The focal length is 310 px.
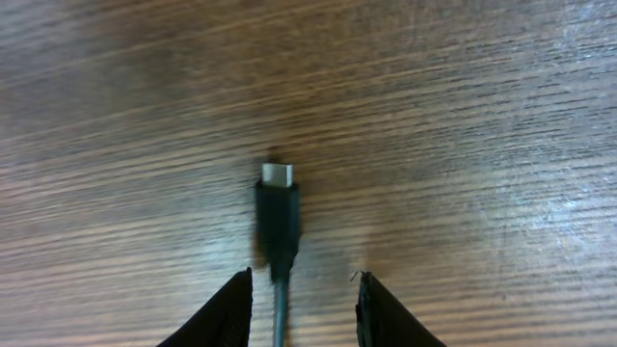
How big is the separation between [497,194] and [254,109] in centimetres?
7.0

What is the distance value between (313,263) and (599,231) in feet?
0.272

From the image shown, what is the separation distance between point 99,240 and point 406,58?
10.6 cm

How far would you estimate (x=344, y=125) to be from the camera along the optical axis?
8.1 centimetres

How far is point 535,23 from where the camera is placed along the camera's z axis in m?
0.069

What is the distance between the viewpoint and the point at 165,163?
0.288 feet

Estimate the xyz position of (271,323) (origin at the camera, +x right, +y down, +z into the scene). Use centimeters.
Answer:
(-1.2, 5.3, 11.0)

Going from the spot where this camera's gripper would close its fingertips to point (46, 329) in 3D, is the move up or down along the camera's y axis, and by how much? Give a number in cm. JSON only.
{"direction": "down", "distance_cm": 2.5}

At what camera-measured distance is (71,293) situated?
0.111 meters

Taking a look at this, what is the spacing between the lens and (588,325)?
0.103 metres

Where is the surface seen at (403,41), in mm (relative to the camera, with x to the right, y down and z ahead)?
(23, -30, 72)

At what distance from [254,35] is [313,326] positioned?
95 mm

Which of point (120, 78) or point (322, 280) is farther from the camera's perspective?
point (322, 280)

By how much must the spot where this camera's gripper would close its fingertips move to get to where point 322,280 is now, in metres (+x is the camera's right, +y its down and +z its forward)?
(0.006, 0.000, 0.006)

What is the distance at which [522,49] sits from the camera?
7.1 cm

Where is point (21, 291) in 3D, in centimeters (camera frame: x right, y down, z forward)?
(-10.2, 4.3, 11.2)

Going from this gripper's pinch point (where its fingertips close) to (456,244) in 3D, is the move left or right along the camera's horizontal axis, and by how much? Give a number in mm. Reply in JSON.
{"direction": "right", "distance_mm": 45}

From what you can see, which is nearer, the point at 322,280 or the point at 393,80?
the point at 393,80

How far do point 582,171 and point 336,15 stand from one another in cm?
7.6

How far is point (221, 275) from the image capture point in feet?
0.337

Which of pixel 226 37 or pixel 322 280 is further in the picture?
pixel 322 280

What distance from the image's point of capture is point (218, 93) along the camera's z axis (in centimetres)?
7.9

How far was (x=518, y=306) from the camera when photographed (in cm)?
10.1

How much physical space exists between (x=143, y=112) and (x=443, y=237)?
92 millimetres

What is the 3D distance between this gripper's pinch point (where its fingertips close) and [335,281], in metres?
0.012
